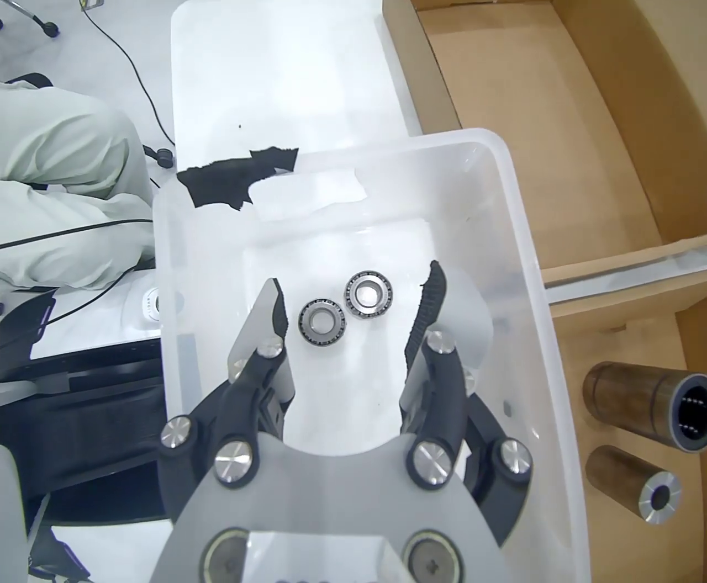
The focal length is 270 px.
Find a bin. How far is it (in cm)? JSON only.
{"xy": [519, 233], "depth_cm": 13.1}
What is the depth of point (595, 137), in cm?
23.5
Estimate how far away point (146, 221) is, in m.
0.527
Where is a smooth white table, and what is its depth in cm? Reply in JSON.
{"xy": [276, 72], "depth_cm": 26.2}
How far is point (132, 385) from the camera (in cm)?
50.3
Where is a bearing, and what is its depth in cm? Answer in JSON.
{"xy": [322, 321], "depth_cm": 21.3}
